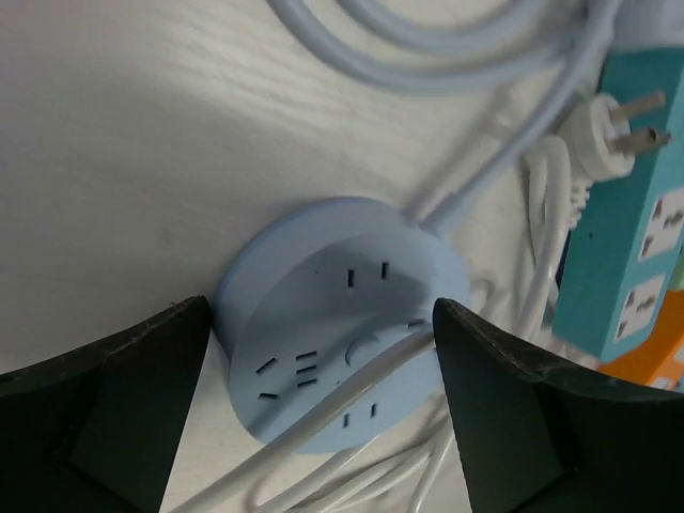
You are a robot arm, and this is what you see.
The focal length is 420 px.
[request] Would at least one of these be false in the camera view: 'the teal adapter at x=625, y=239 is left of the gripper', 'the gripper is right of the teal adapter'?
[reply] yes
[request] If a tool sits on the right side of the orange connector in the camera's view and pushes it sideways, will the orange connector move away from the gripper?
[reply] no
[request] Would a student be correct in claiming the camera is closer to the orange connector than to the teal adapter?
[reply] no
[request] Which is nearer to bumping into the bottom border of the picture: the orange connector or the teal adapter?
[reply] the orange connector
